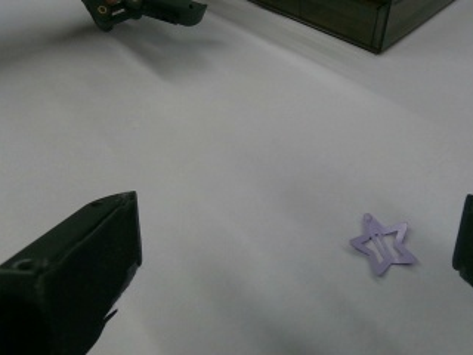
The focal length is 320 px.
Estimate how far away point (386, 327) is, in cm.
12.6
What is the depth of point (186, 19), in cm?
23.6
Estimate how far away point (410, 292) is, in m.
0.133
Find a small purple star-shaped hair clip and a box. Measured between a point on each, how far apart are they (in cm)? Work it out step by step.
Small purple star-shaped hair clip: at (374, 231), depth ~ 15.1 cm
Box: at (370, 22), depth ~ 22.6 cm
Offset across the image ~ 13.7 cm
Depth offset = 22.6 - 15.1 = 7.5 cm
Total distance = sqrt(offset across the image**2 + depth offset**2) = sqrt(13.7**2 + 7.5**2) = 15.6 cm
